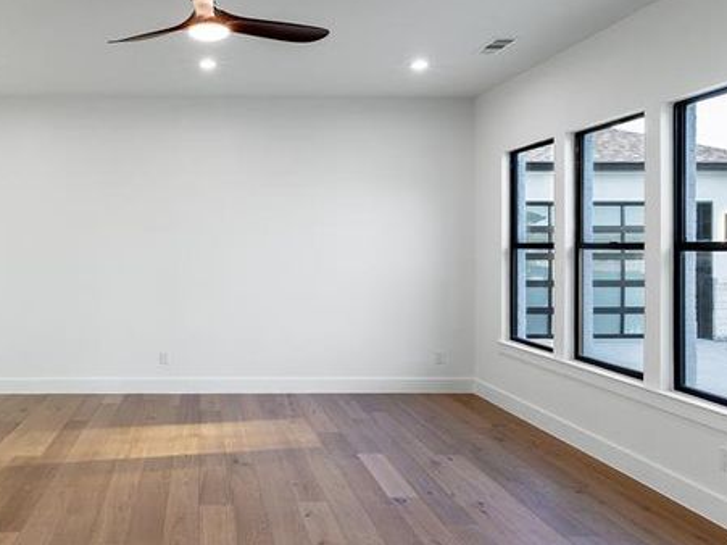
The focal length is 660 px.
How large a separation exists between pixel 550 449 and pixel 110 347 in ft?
12.1

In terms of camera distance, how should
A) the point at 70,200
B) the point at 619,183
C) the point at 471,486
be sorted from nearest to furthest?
the point at 471,486 → the point at 619,183 → the point at 70,200

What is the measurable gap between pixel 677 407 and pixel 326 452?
2008 mm

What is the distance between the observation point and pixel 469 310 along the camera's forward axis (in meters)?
6.49

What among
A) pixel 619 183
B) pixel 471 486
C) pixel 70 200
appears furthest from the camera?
pixel 70 200

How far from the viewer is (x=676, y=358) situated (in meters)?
4.12

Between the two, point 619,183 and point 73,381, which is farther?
point 73,381

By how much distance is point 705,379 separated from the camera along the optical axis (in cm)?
400

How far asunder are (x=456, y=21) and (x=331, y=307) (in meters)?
2.84

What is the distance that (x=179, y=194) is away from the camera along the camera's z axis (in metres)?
5.84

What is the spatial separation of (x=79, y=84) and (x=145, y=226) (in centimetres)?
137

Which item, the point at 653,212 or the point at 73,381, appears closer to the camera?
the point at 653,212

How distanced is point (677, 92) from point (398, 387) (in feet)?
11.1

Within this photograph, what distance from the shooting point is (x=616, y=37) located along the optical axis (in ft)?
14.6

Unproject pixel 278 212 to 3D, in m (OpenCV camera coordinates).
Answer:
(-0.82, -0.56, 6.06)

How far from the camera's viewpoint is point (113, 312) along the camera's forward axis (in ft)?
18.8

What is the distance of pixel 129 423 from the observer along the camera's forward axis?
15.9 ft

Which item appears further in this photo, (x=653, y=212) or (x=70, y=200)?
(x=70, y=200)

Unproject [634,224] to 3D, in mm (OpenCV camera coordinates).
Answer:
(1634, -299, 4584)

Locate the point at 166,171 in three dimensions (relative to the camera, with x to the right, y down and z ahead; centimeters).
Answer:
(-181, -93, 579)

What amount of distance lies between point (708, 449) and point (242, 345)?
361 centimetres

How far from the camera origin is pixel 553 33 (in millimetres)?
4585

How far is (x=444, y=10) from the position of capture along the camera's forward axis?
3993 millimetres
